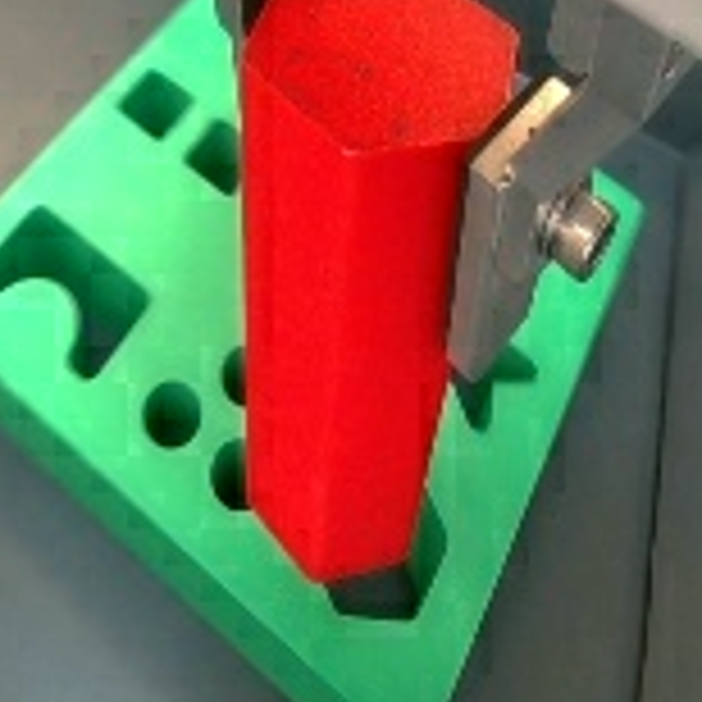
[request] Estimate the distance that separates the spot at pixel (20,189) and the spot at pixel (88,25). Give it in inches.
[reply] ~5.7in
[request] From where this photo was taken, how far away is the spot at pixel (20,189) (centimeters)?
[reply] ~29.2cm
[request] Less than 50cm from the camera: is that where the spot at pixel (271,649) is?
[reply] yes
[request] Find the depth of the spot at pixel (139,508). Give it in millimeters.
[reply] ~245mm
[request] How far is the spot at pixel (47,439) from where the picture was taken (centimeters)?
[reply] ~26.4cm
